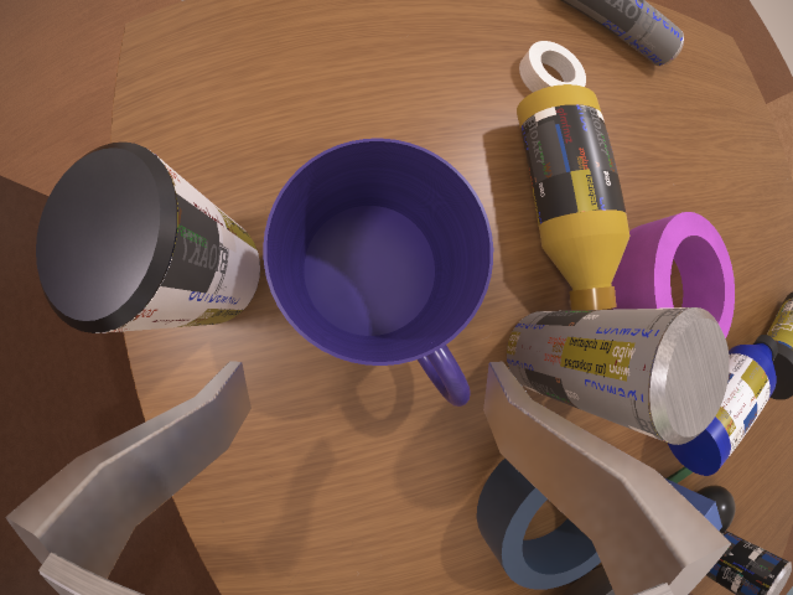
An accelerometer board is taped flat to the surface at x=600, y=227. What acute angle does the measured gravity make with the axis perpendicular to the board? 18°.
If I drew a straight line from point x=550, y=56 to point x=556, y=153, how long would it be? 12.4 cm.
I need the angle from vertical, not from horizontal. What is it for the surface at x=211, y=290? 0°.
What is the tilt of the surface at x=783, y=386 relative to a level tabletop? 90°.
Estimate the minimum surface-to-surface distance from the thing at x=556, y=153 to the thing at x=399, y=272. 6.2 cm.
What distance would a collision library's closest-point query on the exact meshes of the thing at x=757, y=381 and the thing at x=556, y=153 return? 12.4 cm.
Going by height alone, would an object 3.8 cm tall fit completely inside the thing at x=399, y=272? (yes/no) Yes.
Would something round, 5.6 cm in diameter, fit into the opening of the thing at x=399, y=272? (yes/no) Yes.
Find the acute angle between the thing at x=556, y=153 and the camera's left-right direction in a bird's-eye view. 84°.
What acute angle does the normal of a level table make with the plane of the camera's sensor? 82°.
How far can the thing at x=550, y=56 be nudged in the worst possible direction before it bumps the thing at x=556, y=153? 2.1 cm.
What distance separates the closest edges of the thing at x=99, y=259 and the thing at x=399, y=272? 2.0 cm.
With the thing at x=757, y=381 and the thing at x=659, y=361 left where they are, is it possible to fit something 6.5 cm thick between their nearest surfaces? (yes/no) Yes.
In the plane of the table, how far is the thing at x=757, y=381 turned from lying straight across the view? 29°.
